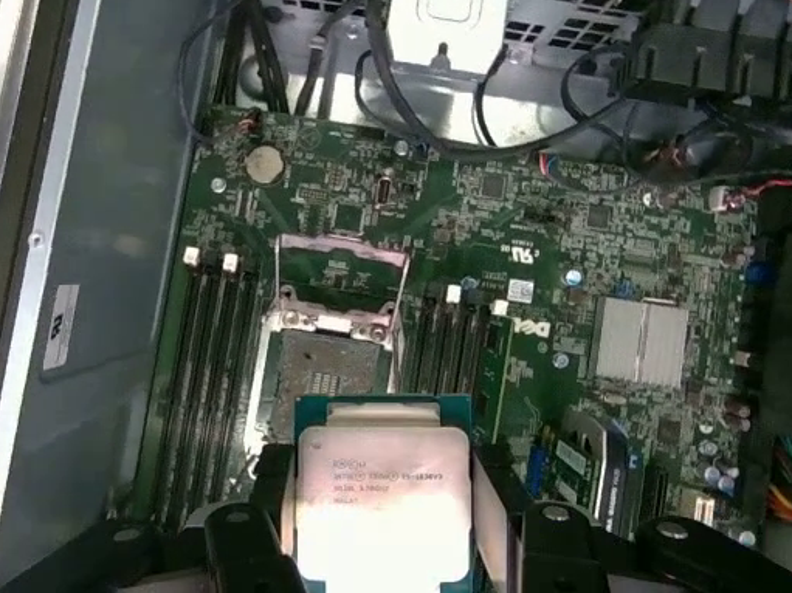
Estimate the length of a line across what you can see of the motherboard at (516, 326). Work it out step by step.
True size ≈ 30.4 cm
Endpoints: (165, 317), (739, 333)
Apparent size = √((739 − 165)² + (333 − 317)²) = 574 px
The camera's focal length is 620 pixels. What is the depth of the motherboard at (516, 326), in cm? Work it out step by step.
Distance from the camera = focal length × true size ÷ apparent size = 620 × 30.4 ÷ 574 = 32.8 cm
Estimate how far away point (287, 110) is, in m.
0.347
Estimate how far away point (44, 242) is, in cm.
18.2
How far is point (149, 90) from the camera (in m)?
0.261
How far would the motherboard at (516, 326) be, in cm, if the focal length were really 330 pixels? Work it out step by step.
Distance from the camera = focal length × true size ÷ apparent size = 330 × 30.4 ÷ 574 = 17.5 cm
